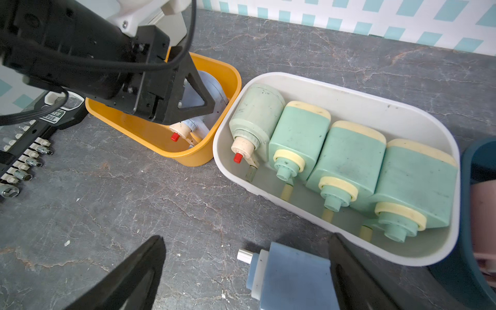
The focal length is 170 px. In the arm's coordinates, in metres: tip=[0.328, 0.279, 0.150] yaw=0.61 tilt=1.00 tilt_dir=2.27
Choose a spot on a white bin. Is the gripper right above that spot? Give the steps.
White bin: at (393, 117)
Where the gripper would land: (255, 252)
Gap right in the picture ≈ 0.176 m
Gap up in the picture ≈ 0.140 m
Picture right, in the arm's axes = (cos(yaw), sin(yaw)) = (cos(0.61), sin(0.61)) = (0.820, 0.573)
Picture up, in the arm's axes = (-sin(yaw), cos(yaw)) = (-0.573, 0.820)
Move = gap right · picture right + gap up · picture up = 0.176 · (0.820, 0.573) + 0.140 · (-0.573, 0.820) = (0.064, 0.216) m
Goal = tip + move = (0.328, 0.279) + (0.064, 0.216) = (0.392, 0.495) m
Length of the move = √(0.064² + 0.216²) = 0.225 m
Lined up (within 0.02 m)? 0.225 ≥ 0.02, so no
